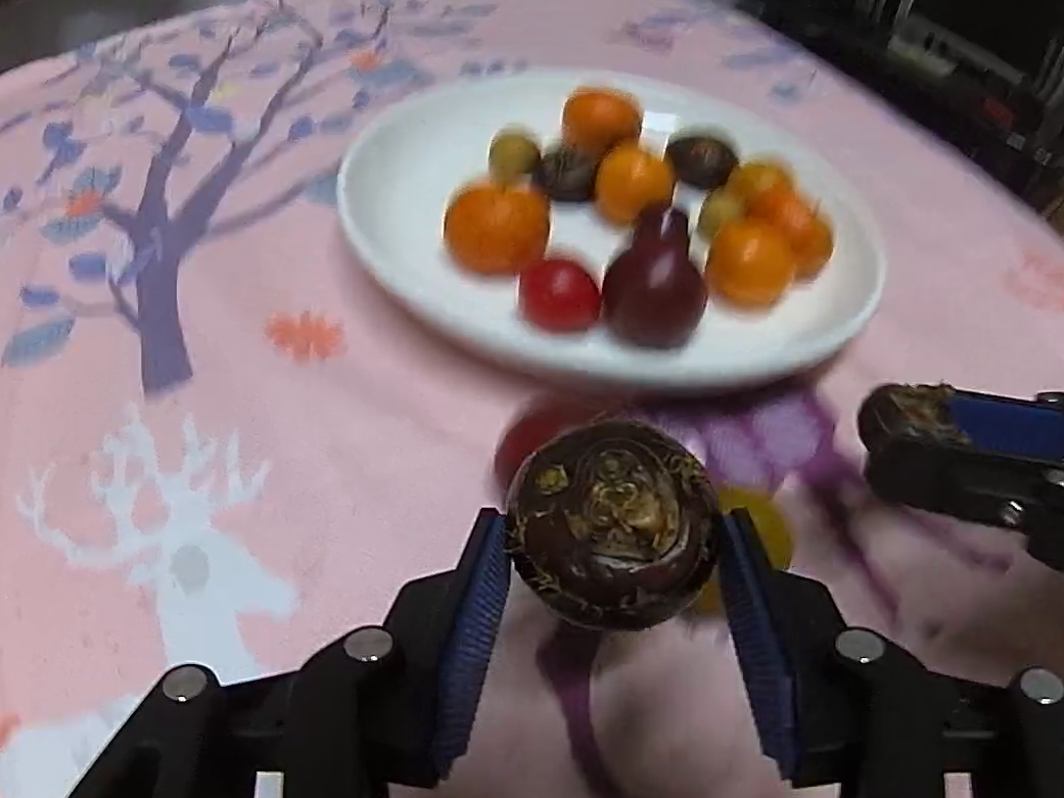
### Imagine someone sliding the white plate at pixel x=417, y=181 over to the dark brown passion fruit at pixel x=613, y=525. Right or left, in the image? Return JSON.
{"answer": "right"}

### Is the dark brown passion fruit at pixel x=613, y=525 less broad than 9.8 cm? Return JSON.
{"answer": true}

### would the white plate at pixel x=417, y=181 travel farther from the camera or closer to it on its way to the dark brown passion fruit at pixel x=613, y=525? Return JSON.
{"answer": "closer"}

